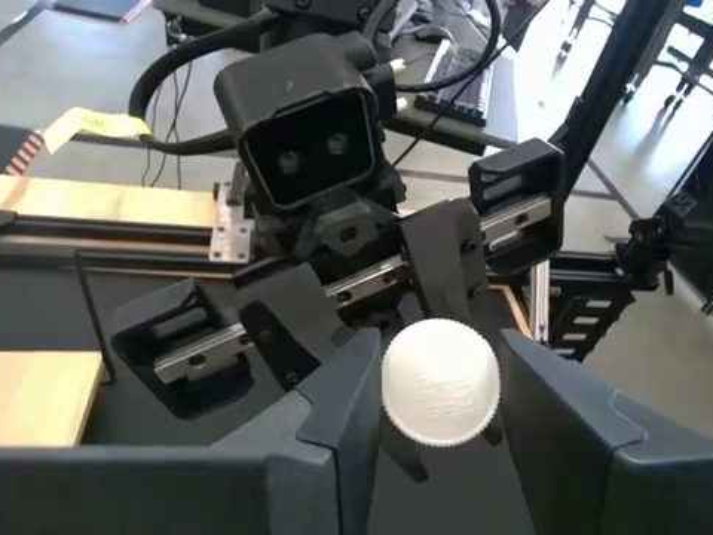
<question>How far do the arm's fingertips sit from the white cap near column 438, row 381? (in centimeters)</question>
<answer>1.5 centimeters</answer>
